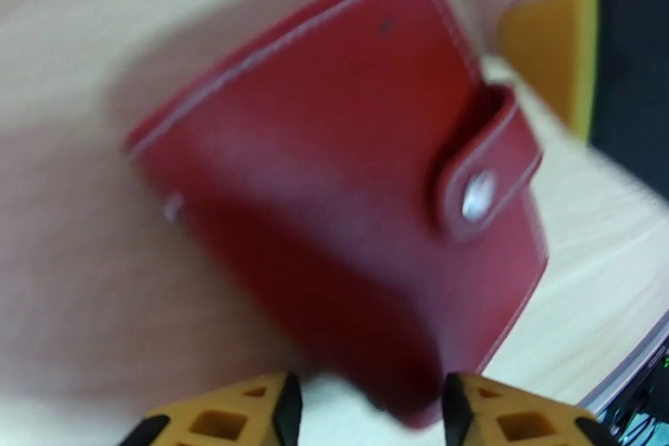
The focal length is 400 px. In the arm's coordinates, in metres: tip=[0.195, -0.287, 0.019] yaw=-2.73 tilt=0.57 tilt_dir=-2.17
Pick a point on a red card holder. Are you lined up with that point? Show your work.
Red card holder: at (344, 161)
Spot straight below the gripper: (374, 388)
Error right in the picture ≈ -0.009 m
Error up in the picture ≈ 0.056 m
Picture right, in the arm's axes = (cos(yaw), sin(yaw)) = (cos(-2.73), sin(-2.73)) = (-0.916, -0.400)
Picture up, in the arm's axes = (-sin(yaw), cos(yaw)) = (0.400, -0.916)
Move = error right · picture right + error up · picture up = -0.009 · (-0.916, -0.400) + 0.056 · (0.400, -0.916) = (0.031, -0.048) m
Goal = tip + move = (0.195, -0.287) + (0.031, -0.048) = (0.226, -0.335) m
Distance to move = √(0.031² + (-0.048)²) = 0.057 m
Lined up (within 0.02 m)? 0.057 ≥ 0.02, so no
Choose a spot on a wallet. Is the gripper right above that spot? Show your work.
Wallet: at (629, 53)
Spot straight below the gripper: (374, 388)
Error right in the picture ≈ 0.032 m
Error up in the picture ≈ 0.080 m
Picture right, in the arm's axes = (cos(yaw), sin(yaw)) = (cos(-2.73), sin(-2.73)) = (-0.916, -0.400)
Picture up, in the arm's axes = (-sin(yaw), cos(yaw)) = (0.400, -0.916)
Move = error right · picture right + error up · picture up = 0.032 · (-0.916, -0.400) + 0.080 · (0.400, -0.916) = (0.003, -0.086) m
Goal = tip + move = (0.195, -0.287) + (0.003, -0.086) = (0.198, -0.373) m
Distance to move = √(0.003² + (-0.086)²) = 0.086 m
Lined up (within 0.02 m)? 0.086 ≥ 0.02, so no
